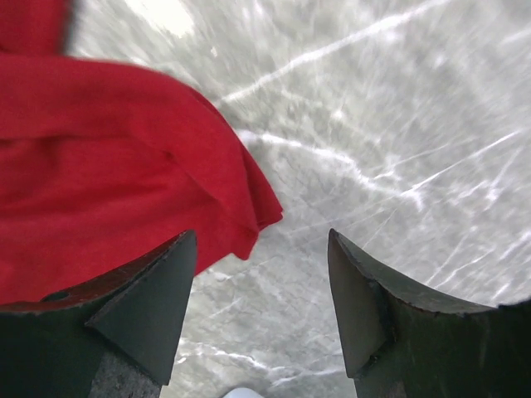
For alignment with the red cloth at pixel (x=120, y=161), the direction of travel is left.
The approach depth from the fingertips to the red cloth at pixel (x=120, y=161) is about 0.07 meters.
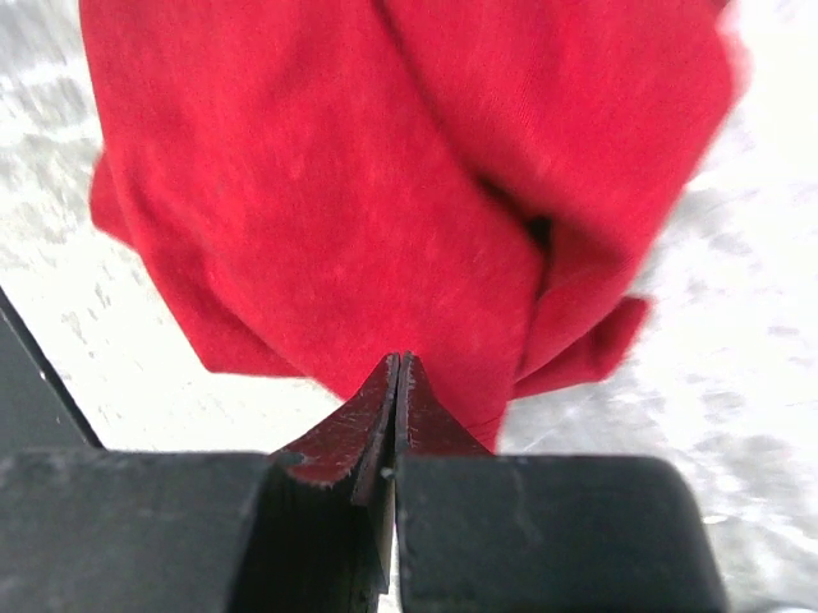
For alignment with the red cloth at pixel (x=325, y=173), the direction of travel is left.
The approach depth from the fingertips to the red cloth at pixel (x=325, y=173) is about 0.05 meters.
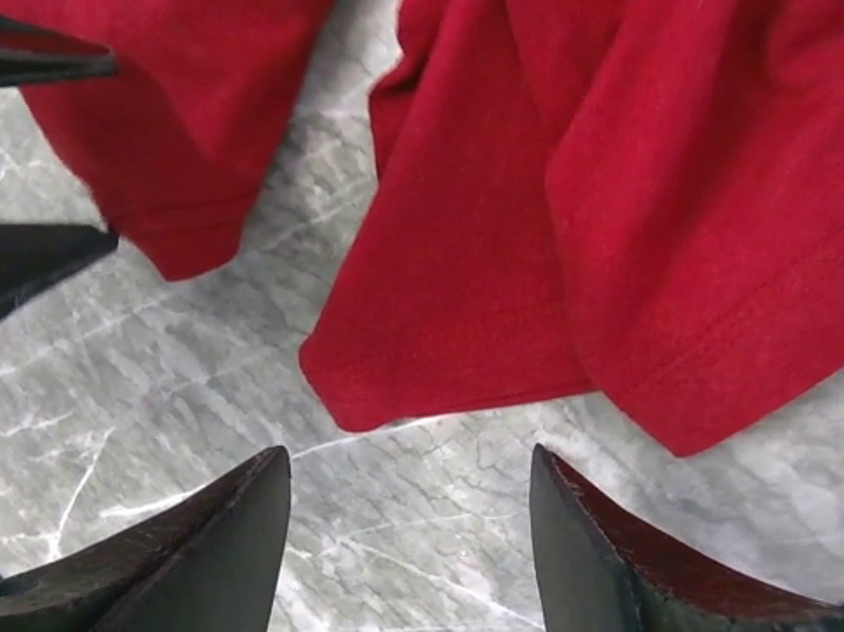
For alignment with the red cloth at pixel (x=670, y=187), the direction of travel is right.
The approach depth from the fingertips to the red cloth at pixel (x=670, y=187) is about 0.06 meters.
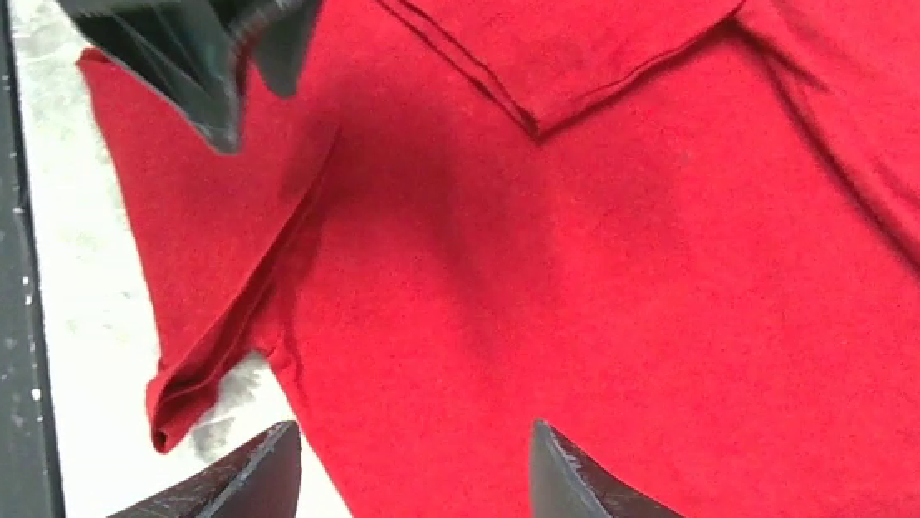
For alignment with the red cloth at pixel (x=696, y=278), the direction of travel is right.
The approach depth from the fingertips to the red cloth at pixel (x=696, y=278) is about 0.14 meters.
